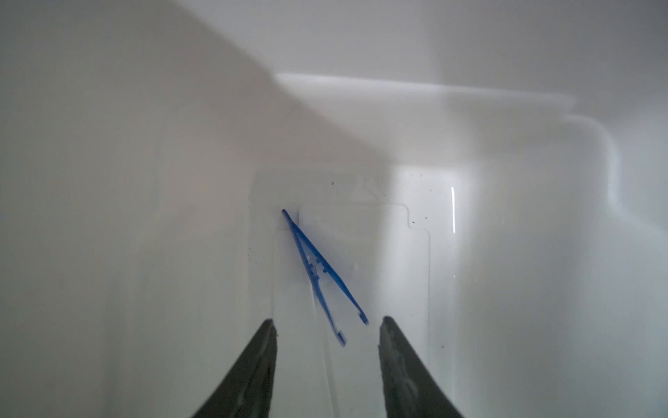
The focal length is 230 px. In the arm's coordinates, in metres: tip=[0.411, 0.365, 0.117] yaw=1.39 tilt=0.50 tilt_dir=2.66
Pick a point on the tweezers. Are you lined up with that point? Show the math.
Tweezers: at (300, 237)
Going straight down, the gripper lands at: (302, 265)
Error right in the picture ≈ -0.001 m
Error up in the picture ≈ 0.022 m
Picture right, in the arm's axes = (cos(yaw), sin(yaw)) = (cos(1.39), sin(1.39)) = (0.180, 0.984)
Picture up, in the arm's axes = (-sin(yaw), cos(yaw)) = (-0.984, 0.180)
Move = error right × picture right + error up × picture up = -0.001 × (0.180, 0.984) + 0.022 × (-0.984, 0.180) = (-0.022, 0.003) m
New position = tip + move = (0.411, 0.365) + (-0.022, 0.003) = (0.389, 0.368) m
Distance to move = √((-0.022)² + 0.003²) = 0.022 m
Lined up (within 0.02 m)? 0.022 ≥ 0.02, so no
